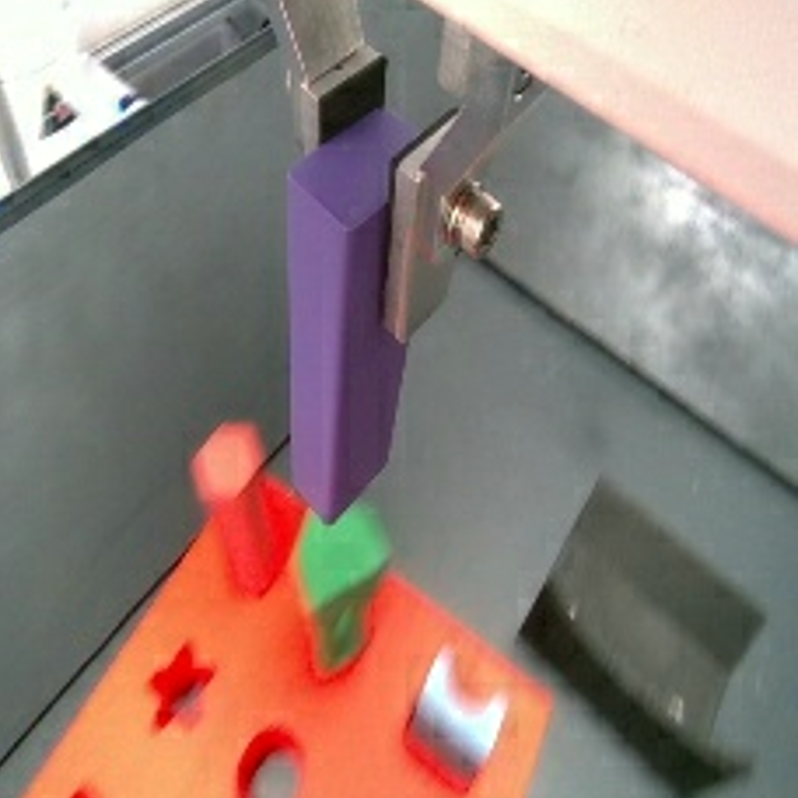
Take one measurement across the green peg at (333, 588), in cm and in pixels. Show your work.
Actual span ~ 4.0 cm
Opposite edges: (302, 597), (383, 576)
Span in the image = sqrt((383 - 302)**2 + (597 - 576)**2) = 84 px
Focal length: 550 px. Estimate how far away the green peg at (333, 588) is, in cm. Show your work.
Distance from the camera = focal length * actual span / span in the image = 550 * 4.0 / 84 = 26.2 cm
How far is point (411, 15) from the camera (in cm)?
53.3
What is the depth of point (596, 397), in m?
0.489
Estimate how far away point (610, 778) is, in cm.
34.7
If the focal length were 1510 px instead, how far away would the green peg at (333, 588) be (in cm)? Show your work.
Distance from the camera = focal length * actual span / span in the image = 1510 * 4.0 / 84 = 71.9 cm
